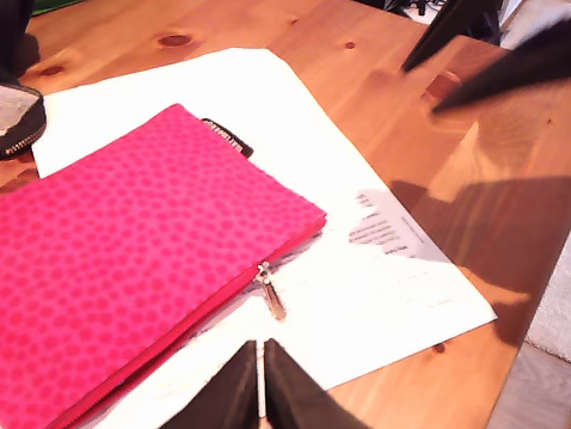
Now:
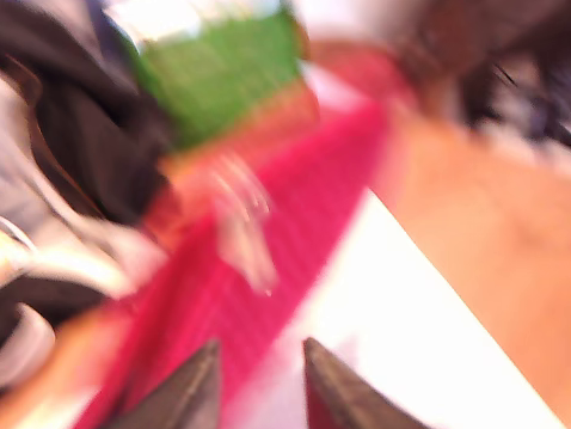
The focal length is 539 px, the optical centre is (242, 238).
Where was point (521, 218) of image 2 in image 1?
[375, 58]
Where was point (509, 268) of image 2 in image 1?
[368, 101]
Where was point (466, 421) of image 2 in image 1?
[341, 225]
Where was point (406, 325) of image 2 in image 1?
[286, 154]
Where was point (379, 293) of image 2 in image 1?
[259, 129]
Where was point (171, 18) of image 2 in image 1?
out of view
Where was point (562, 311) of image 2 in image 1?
[410, 134]
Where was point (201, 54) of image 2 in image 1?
out of view
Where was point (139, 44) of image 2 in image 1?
out of view
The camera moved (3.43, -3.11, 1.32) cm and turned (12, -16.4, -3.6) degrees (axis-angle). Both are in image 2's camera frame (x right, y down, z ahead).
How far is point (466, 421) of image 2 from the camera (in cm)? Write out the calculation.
Same point in image 1: (341, 225)
Lens distortion: small
With the camera's turn undone = (341, 225) rotated by (-12, 16.4, 3.6) degrees = (516, 357)
Shift in y = 357 - 421 = -64 px
Pixels from centre = 357 - 238 = 119 px
Depth = (focal length * move down - pixels from centre * move ahead) / shift = (539 * (-3.11) - 119 * 1.32) / (-64) = (-1676.29 - 157.08) / (-64) = -1833.37 / (-64) = 28.6 cm
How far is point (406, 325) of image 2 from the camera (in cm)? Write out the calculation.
Same point in image 1: (286, 154)
Lens distortion: small
With the camera's turn undone = (286, 154) rotated by (-12, 16.4, 3.6) degrees = (451, 275)
Shift in y = 275 - 325 = -50 px
Pixels from centre = 275 - 238 = 37 px
Depth = (focal length * move down - pixels from centre * move ahead) / shift = (539 * (-3.11) - 37 * 1.32) / (-50) = (-1676.29 - 48.84) / (-50) = -1725.13 / (-50) = 34.5 cm
